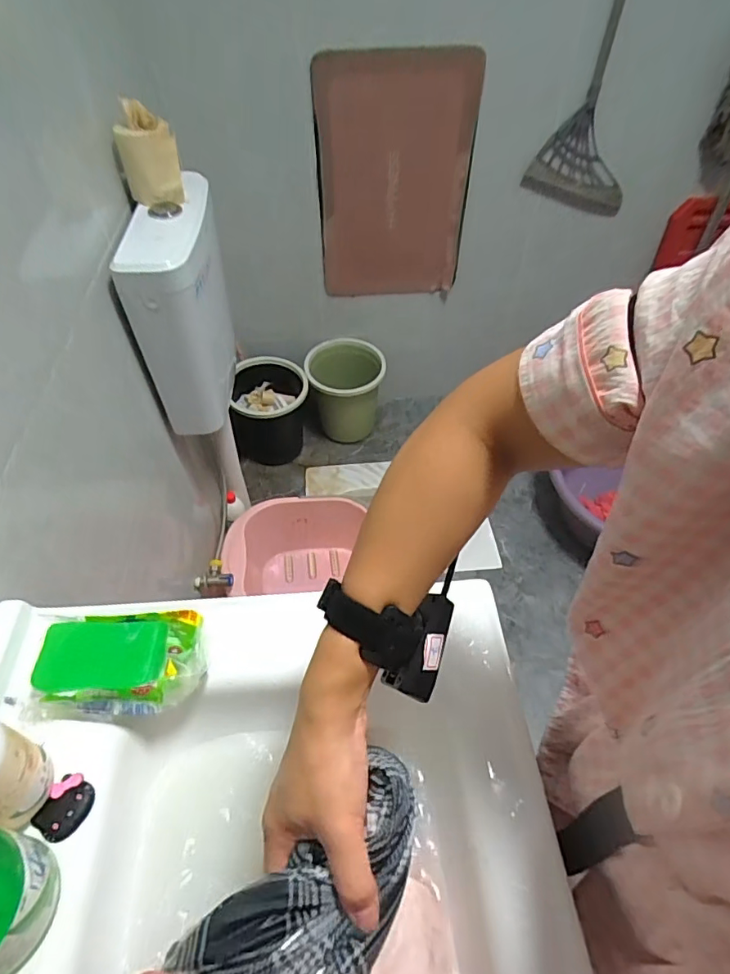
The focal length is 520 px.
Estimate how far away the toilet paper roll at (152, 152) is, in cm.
90.0
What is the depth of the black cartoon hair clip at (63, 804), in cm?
40.8
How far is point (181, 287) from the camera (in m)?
0.951
